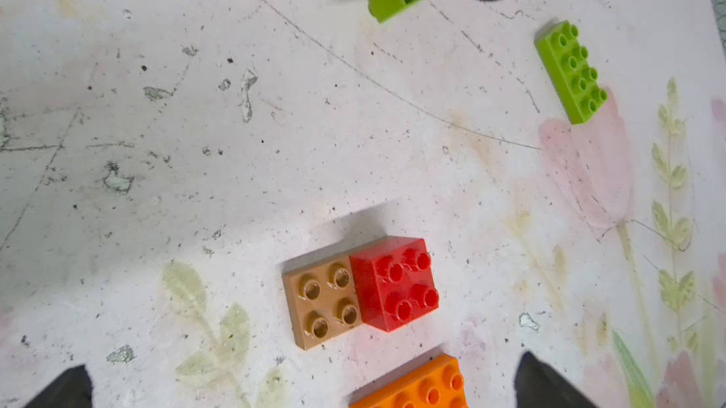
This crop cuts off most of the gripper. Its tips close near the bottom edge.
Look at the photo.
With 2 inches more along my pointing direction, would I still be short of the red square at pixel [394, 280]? yep
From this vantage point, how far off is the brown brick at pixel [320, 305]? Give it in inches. 8.0 inches
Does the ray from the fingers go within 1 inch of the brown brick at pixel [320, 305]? nope
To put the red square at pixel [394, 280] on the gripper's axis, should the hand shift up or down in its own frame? down
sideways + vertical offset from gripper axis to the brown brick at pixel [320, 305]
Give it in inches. right by 0.3 inches, down by 2.6 inches
